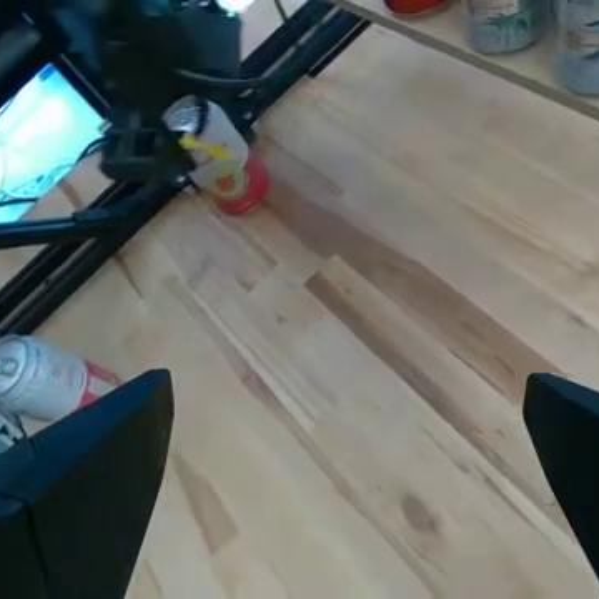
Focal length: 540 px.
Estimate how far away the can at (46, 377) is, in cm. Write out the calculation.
Real size: about 5.9 cm
Opposite edges: (30, 416), (59, 350)
Size in the image = sqrt((59 - 30)^2 + (416 - 350)^2) = 72 px
Depth = focal length * real size / size in the image = 540 * 5.9 / 72 = 44.2 cm
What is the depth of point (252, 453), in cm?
46.7
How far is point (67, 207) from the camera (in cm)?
70.6
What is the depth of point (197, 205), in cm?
62.3
